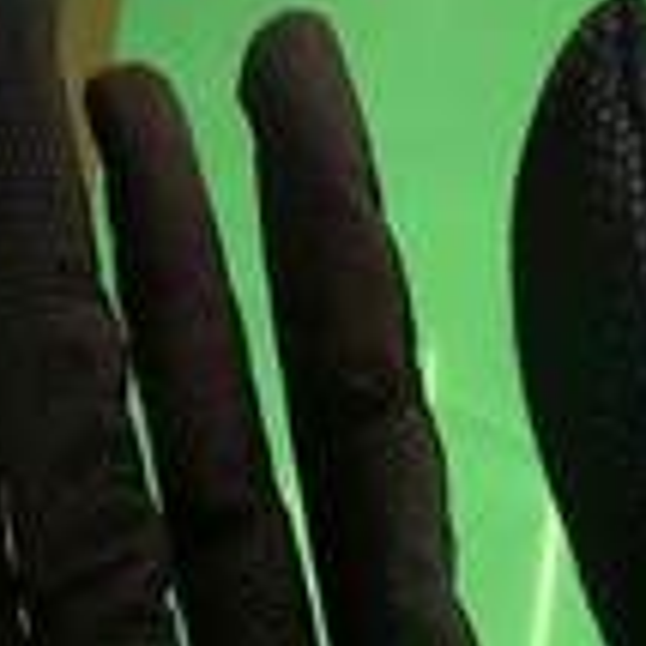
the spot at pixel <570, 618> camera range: 83 centimetres.
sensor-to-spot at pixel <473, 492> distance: 82 centimetres.
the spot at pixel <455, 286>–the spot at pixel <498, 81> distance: 14 centimetres.
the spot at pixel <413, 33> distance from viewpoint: 83 centimetres.
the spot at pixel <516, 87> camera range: 84 centimetres.
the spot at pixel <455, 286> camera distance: 83 centimetres.
